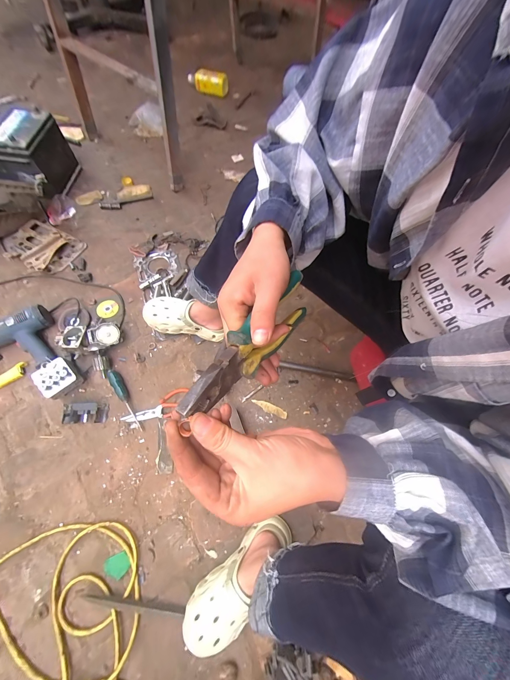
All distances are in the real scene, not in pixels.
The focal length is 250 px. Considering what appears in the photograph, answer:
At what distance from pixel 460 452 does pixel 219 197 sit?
43.01 inches

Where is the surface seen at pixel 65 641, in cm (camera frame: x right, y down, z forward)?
(-37.3, 59.5, 50.0)

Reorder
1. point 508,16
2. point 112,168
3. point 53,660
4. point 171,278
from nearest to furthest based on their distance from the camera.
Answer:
point 508,16 < point 53,660 < point 171,278 < point 112,168

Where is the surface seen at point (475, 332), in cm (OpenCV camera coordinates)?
(17.1, -0.6, 19.7)

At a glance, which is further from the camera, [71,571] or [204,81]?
[204,81]

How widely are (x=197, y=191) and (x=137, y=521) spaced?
3.595 feet

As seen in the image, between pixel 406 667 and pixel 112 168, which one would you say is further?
pixel 112 168

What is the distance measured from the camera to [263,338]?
22.2 cm

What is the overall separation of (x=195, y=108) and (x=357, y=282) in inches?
51.06

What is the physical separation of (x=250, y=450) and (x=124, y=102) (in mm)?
1421

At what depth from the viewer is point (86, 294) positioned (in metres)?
0.779

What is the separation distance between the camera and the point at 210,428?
7.48 inches

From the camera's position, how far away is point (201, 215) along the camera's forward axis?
0.959 m

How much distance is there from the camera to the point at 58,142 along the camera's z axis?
80.3cm

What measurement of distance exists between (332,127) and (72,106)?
1.324 m

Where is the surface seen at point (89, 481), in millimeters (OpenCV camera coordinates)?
(-397, 340, 610)

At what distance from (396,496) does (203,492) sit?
0.147 metres

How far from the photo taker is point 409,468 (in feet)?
0.662

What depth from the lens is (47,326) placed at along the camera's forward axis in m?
0.720

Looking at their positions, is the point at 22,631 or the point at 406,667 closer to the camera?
the point at 406,667

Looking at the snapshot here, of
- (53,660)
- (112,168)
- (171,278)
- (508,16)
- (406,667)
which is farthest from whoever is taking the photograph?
(112,168)

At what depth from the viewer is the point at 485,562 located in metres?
0.188

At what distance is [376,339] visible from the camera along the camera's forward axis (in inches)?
18.86
